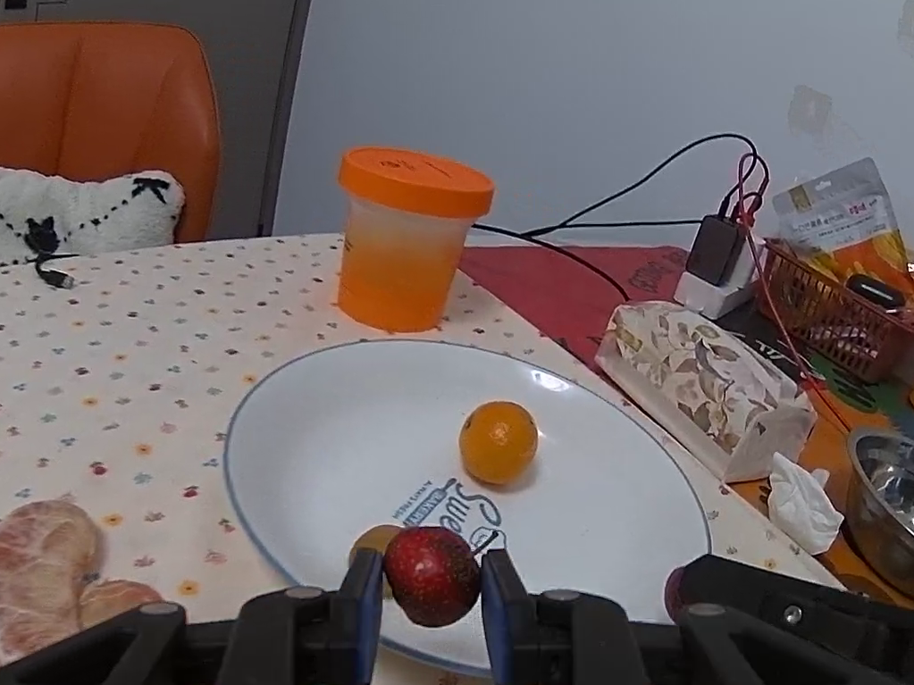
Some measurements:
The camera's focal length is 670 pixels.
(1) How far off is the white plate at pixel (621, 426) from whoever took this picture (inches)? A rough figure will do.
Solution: approx. 13 in
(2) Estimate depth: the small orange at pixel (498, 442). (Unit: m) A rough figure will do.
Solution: approx. 0.30 m
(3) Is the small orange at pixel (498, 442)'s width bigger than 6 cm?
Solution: no
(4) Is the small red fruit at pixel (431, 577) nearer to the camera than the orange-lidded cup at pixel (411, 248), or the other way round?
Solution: the small red fruit
